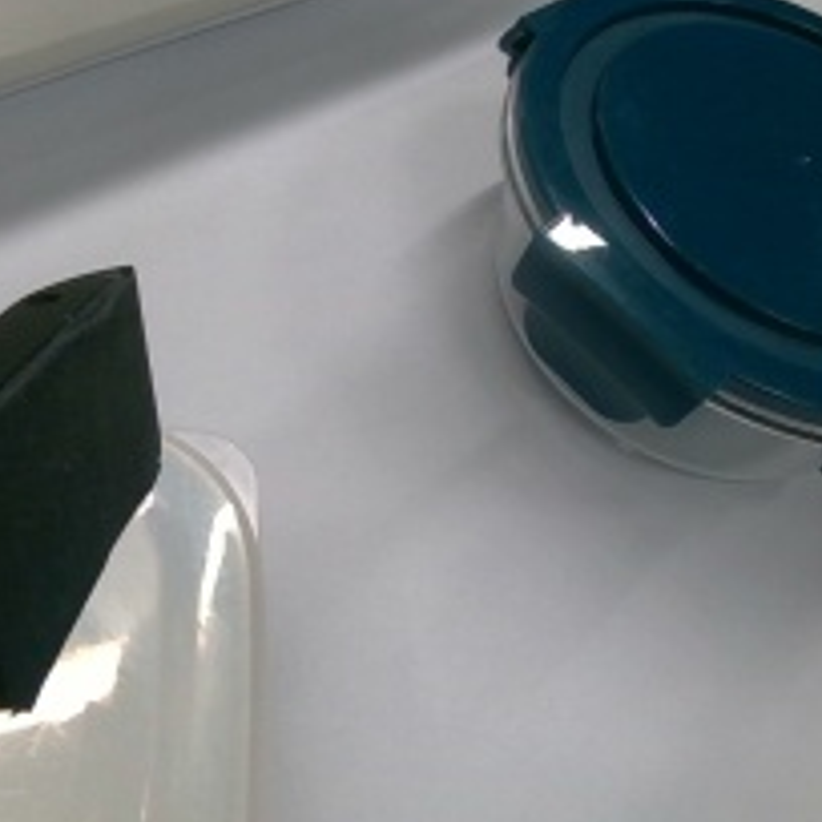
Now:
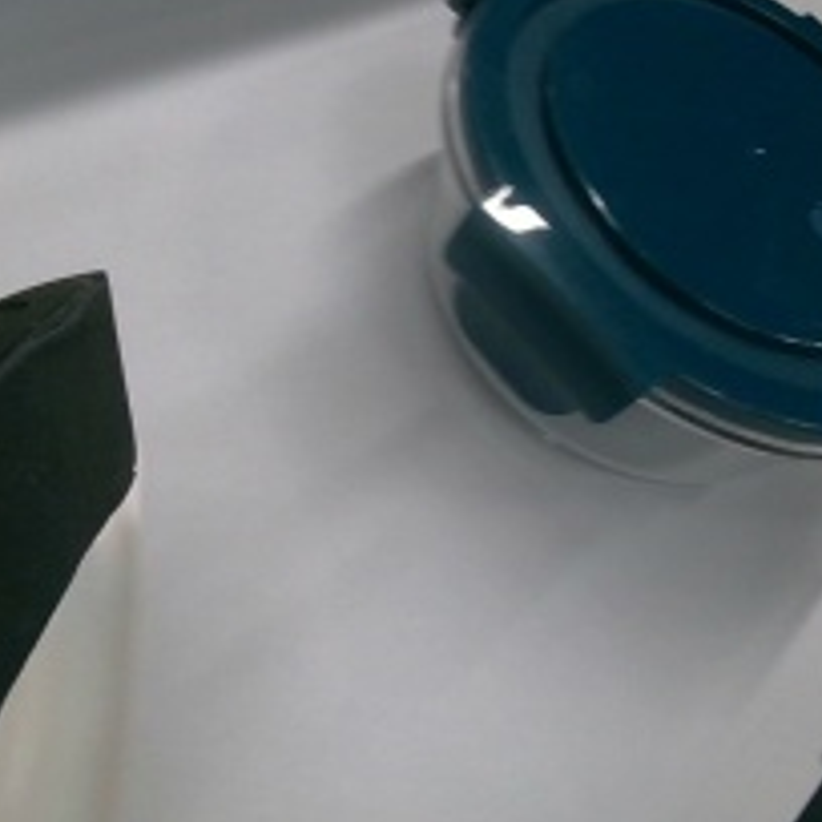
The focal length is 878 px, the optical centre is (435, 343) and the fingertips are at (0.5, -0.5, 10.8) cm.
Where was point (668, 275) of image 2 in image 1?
[723, 284]
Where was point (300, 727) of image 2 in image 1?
[409, 725]
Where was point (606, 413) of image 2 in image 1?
[673, 417]
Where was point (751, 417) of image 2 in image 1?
[813, 413]
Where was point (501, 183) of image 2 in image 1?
[560, 210]
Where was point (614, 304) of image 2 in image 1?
[673, 314]
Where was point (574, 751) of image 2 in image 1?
[665, 742]
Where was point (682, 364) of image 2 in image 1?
[743, 367]
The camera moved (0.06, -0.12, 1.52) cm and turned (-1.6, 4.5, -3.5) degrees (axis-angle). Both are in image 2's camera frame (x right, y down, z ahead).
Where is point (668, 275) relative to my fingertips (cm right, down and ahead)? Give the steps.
Same point in image 1: (723, 284)
Lens distortion: small
Corrected for the turn = (723, 284) rotated by (1.6, -4.5, 3.5) degrees = (653, 276)
Parallax in x = 653 - 668 = -15 px
Pixels from centre = 653 - 435 = 218 px
Depth = (focal length * move right - pixels from centre * move ahead) / parallax = (878 * 0.06 - 218 * 1.52) / (-15) = (52.68 - 331.36) / (-15) = -278.68 / (-15) = 18.6 cm
Right of the camera = (x - centre x) * depth / focal length = (668 - 435) * 18.6 / 878 = 4.9 cm
Down from the camera = (y - centre y) * depth / focal length = (275 - 343) * 18.6 / 878 = -1.4 cm
Offset = (right, down, depth) - fingertips = (4.9, -1.4, 18.6) - (0.5, -0.5, 10.8) = (4.4, -0.9, 7.8) cm
Would closing now pinch that exact spot? no
